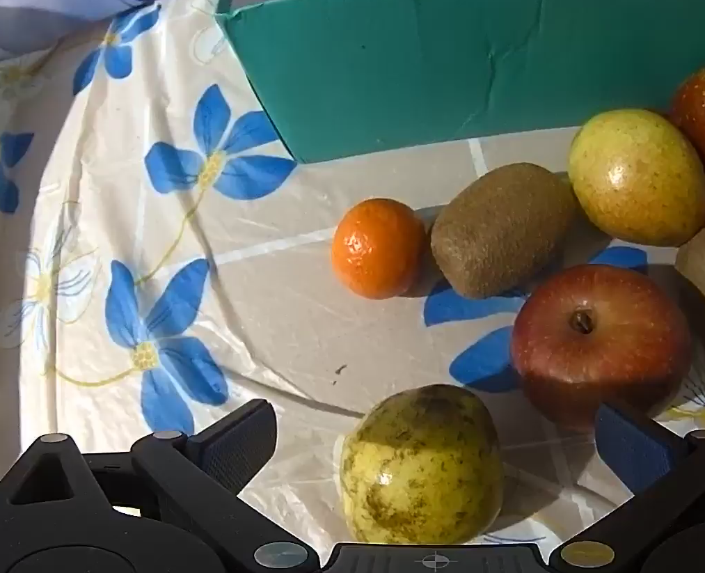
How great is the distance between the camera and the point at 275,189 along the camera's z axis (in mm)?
277

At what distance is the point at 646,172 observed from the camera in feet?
0.586

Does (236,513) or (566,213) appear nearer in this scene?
(236,513)

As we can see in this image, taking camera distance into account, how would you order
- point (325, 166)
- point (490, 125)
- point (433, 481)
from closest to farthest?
point (433, 481)
point (490, 125)
point (325, 166)

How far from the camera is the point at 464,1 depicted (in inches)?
6.76

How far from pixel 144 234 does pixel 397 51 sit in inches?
7.04

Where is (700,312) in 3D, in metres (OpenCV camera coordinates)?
(0.148, 0.012, 0.186)

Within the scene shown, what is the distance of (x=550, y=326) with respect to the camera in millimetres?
175

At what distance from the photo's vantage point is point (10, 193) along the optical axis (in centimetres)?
34.4

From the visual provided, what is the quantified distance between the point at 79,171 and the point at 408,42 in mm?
252

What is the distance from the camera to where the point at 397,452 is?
161mm

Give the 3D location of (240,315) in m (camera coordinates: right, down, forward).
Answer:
(-0.056, 0.014, 0.255)

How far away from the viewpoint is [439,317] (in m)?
0.232

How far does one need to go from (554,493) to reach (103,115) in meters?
0.372

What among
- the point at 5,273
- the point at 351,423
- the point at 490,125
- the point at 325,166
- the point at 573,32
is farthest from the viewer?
the point at 5,273

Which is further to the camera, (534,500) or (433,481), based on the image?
(534,500)

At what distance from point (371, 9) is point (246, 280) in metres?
0.144

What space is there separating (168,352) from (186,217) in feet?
0.255

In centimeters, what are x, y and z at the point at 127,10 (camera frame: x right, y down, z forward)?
(-20.9, -23.9, 38.5)

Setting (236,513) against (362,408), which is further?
(362,408)

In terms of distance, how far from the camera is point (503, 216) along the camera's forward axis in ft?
0.655

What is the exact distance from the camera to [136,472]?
88 mm

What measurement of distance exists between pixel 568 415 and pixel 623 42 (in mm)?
160
